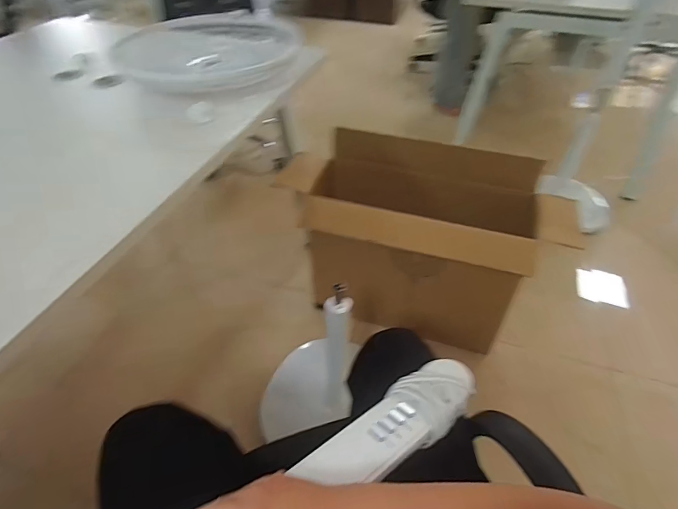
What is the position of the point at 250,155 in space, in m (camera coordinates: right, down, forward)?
(-0.471, -0.529, 2.189)

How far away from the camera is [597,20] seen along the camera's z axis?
4.910ft

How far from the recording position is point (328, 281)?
1.344 m

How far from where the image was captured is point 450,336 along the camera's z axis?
4.402ft

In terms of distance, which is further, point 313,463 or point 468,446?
point 468,446

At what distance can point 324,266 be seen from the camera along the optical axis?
132.6 cm

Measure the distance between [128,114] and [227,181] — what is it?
1.201m

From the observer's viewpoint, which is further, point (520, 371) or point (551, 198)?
point (520, 371)

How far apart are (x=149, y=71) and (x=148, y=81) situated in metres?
0.037

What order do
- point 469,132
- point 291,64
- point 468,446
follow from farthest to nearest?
point 469,132
point 291,64
point 468,446

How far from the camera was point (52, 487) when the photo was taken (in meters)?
1.321

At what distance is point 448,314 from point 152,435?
0.881 meters

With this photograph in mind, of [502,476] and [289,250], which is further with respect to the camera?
[289,250]

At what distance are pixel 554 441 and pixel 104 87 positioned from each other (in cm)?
187.0

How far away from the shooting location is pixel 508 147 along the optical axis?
1.988 metres

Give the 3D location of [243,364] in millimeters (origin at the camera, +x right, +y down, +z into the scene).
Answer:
(-401, 461, 1715)

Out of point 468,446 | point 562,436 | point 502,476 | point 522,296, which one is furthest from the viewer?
point 522,296

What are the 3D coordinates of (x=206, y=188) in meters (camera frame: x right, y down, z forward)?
(-0.672, -0.332, 2.084)

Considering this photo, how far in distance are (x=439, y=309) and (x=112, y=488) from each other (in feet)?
3.073

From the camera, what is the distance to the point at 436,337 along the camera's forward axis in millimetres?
1369

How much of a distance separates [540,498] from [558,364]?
1.404 m

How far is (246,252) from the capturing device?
5.507 ft

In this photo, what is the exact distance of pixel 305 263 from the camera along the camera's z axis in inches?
66.09
